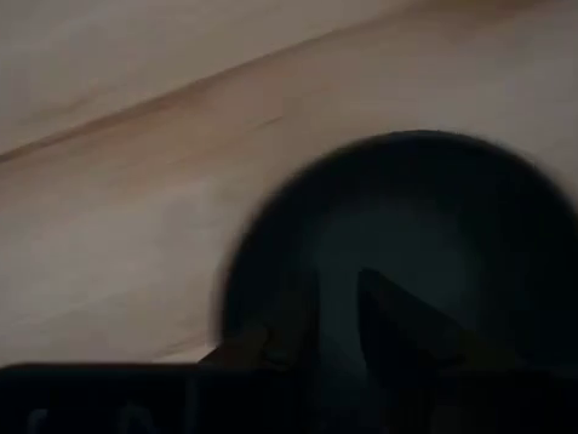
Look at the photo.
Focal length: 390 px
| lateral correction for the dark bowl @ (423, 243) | Right. |
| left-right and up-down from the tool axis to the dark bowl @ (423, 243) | Right 5.3 cm and down 2.6 cm. |
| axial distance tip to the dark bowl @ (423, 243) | 9.6 cm. |
